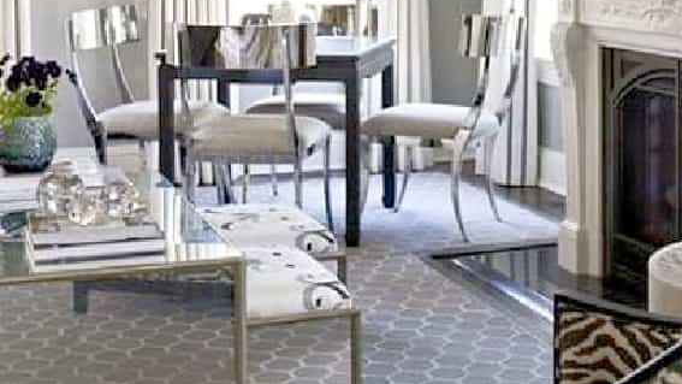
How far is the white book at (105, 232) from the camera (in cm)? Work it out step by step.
Opposite edges: (29, 237), (159, 227)
Actual size ≈ 32.0 cm
Size in the image = sqrt((159 - 29)^2 + (237 - 227)^2) = 130 px
Focal length ≈ 1330 px
Depth = focal length * actual size / size in the image = 1330 * 32.0 / 130 = 327.4 cm
